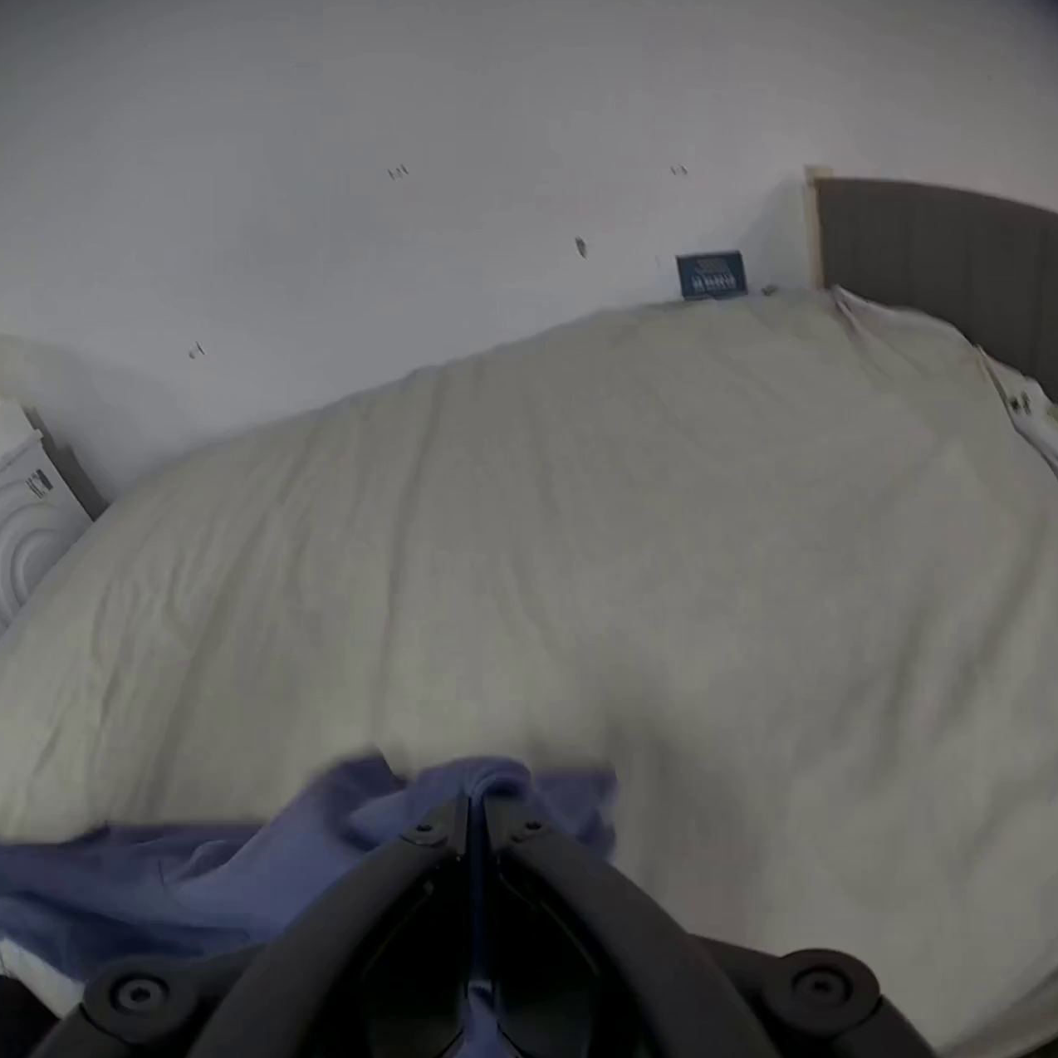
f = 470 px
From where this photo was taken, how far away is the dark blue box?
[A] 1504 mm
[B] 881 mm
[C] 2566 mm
B
